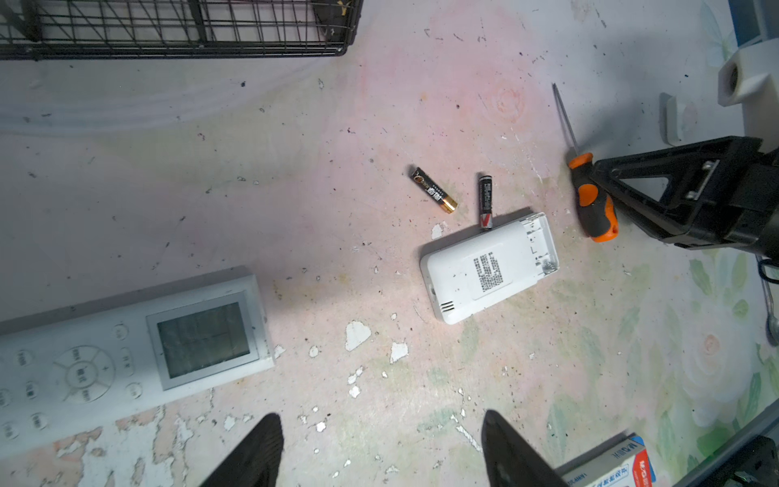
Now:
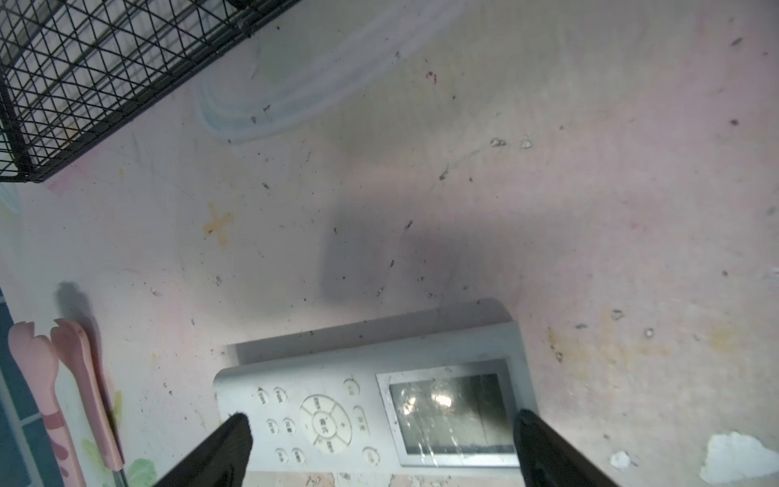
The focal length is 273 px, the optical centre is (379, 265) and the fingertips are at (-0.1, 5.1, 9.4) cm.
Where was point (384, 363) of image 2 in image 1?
[155, 309]
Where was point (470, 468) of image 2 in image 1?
[221, 373]
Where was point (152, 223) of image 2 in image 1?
out of view
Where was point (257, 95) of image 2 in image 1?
[36, 103]
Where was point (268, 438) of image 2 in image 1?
out of view
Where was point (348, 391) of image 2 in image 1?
[116, 335]
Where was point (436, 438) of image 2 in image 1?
[195, 358]
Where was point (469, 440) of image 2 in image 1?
[220, 354]
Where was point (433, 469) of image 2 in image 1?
[192, 384]
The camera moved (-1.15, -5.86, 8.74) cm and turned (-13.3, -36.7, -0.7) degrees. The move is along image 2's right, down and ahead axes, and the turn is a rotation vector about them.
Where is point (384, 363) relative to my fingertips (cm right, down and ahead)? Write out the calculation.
Match in image 1: (155, 309)
Lens distortion: small
Corrected for the turn = (155, 309) rotated by (13.3, 36.7, 0.7) degrees = (367, 239)
Parallax in y = 239 - 363 = -124 px
Pixels from centre = 239 - 265 = -26 px
Depth = (focal length * move down - pixels from centre * move ahead) / parallax = (273 * (-5.86) - (-26) * 8.74) / (-124) = (-1599.78 - (-227.24)) / (-124) = -1372.54 / (-124) = 11.1 cm
Right of the camera ~ 0.2 cm
Down from the camera ~ 3.7 cm
Offset = (right, down, depth) - fingertips = (0.2, 3.7, 11.1) - (-0.1, 5.1, 9.4) = (0.3, -1.4, 1.7) cm
Between the fingers? no
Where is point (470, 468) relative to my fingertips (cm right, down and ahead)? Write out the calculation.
Match in image 1: (221, 373)
Lens distortion: small
Corrected for the turn = (221, 373) rotated by (13.3, 36.7, 0.7) degrees = (414, 294)
Parallax in y = 294 - 468 = -174 px
Pixels from centre = 294 - 265 = 29 px
Depth = (focal length * move down - pixels from centre * move ahead) / parallax = (273 * (-5.86) - 29 * 8.74) / (-174) = (-1599.78 - 253.46) / (-174) = -1853.24 / (-174) = 10.7 cm
Right of the camera ~ 3.6 cm
Down from the camera ~ 7.5 cm
Offset = (right, down, depth) - fingertips = (3.6, 7.5, 10.7) - (-0.1, 5.1, 9.4) = (3.7, 2.4, 1.3) cm
Between the fingers? no
